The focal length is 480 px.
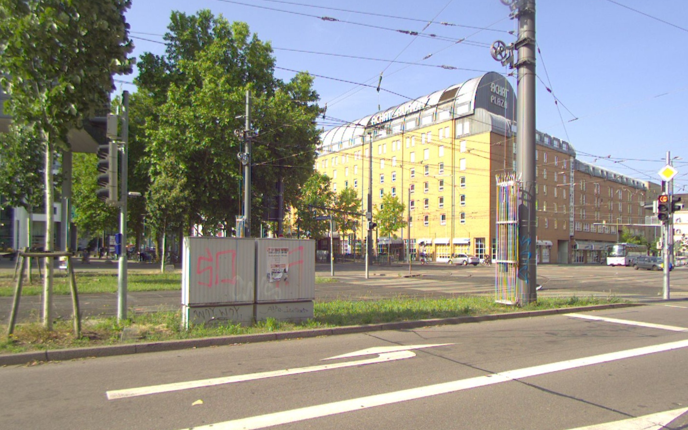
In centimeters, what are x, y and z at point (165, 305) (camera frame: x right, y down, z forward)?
(-410, 200, 1066)

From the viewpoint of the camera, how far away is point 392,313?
932cm

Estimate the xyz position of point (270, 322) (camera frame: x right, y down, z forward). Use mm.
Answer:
(-1228, 1722, 7874)

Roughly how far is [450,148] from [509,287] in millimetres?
70152

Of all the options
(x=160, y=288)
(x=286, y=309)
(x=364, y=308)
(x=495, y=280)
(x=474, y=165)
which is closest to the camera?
(x=286, y=309)

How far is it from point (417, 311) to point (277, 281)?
2.85 meters

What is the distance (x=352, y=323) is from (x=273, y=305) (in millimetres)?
1440

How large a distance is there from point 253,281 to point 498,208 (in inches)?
257

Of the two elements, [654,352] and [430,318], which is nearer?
[654,352]

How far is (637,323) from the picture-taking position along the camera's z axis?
935 centimetres

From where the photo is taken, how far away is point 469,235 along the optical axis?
248 feet

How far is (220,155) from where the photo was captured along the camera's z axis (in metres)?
34.4

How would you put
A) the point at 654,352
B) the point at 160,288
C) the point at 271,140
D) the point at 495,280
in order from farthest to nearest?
1. the point at 271,140
2. the point at 160,288
3. the point at 495,280
4. the point at 654,352

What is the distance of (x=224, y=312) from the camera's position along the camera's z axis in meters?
7.81

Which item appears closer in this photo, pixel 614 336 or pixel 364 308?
pixel 614 336

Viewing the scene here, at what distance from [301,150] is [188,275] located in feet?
117

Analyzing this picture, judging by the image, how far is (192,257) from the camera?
7.51 m

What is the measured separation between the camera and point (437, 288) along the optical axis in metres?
18.3

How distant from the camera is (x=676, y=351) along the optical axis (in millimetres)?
6894

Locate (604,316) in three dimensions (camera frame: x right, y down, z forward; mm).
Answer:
(5405, 2031, 10140)

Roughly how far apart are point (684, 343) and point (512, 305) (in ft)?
12.6

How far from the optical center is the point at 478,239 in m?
75.6

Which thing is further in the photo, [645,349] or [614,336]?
[614,336]
